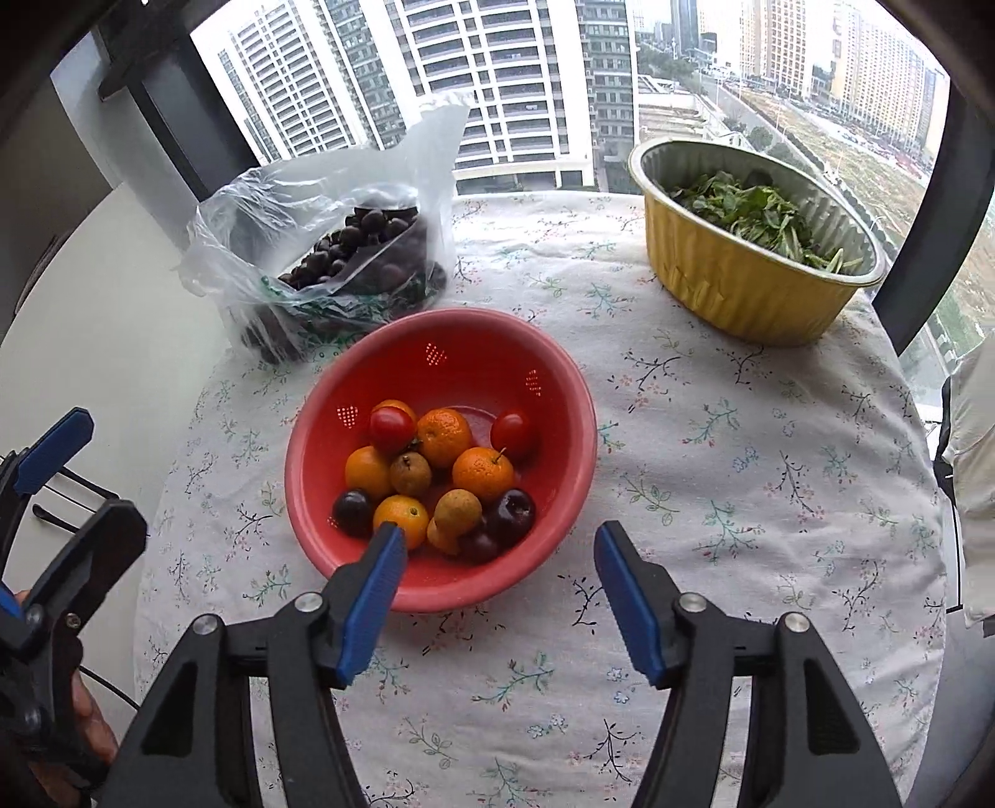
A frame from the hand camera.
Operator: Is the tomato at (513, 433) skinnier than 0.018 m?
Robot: No
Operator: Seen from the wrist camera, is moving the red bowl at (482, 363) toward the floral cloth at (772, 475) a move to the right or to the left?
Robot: right
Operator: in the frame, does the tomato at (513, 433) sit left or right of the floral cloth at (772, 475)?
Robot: left
